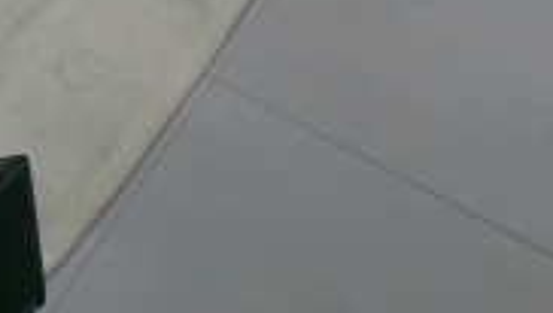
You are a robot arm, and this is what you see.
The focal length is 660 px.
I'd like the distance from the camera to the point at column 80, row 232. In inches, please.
Estimated at 6.8 inches.
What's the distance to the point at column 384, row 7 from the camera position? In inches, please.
Depth: 7.7 inches.
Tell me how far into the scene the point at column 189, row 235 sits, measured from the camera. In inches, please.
6.8 inches from the camera.
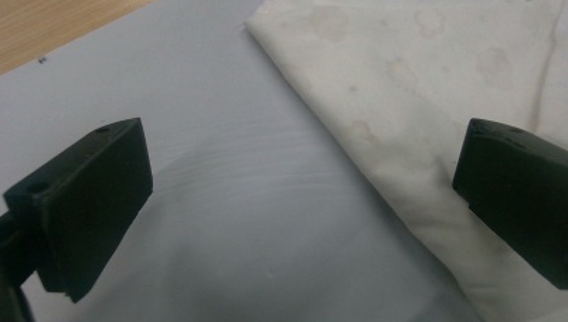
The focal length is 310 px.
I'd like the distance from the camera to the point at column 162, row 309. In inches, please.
Estimated at 3.9 inches.
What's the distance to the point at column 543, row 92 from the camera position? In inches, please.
Depth: 4.6 inches.
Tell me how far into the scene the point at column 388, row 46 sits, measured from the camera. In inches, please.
4.8 inches from the camera.
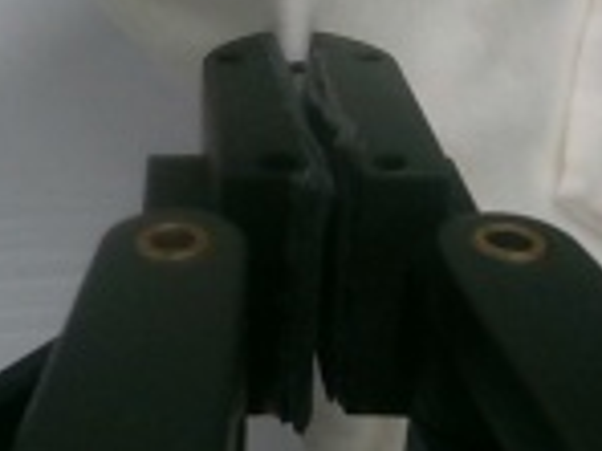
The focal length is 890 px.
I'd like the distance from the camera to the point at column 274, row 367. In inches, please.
Estimated at 3.6 inches.
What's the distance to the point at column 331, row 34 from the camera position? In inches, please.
Depth: 5.1 inches.
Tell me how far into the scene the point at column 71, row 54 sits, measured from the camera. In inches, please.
6.5 inches from the camera.
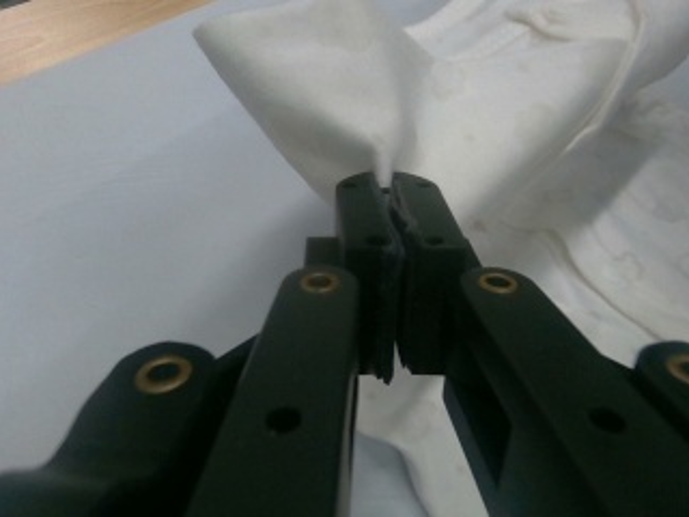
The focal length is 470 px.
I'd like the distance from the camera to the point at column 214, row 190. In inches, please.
Estimated at 8.5 inches.
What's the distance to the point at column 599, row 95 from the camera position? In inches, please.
Depth: 5.7 inches.
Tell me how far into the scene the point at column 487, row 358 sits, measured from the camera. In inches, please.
2.7 inches from the camera.
